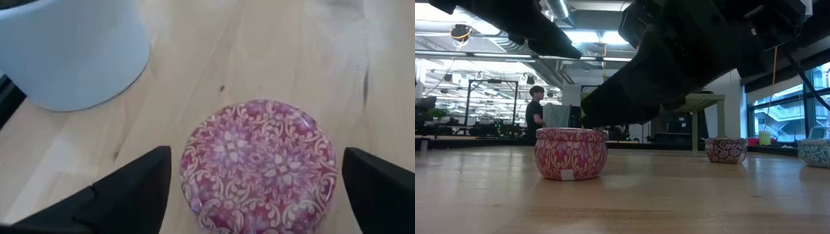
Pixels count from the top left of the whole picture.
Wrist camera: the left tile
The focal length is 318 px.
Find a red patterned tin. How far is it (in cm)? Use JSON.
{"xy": [259, 173], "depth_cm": 10.8}
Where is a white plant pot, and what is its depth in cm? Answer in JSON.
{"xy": [58, 25], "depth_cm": 16.7}
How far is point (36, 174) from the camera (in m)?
0.18
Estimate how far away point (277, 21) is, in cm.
24.3
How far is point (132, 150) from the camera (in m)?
0.18
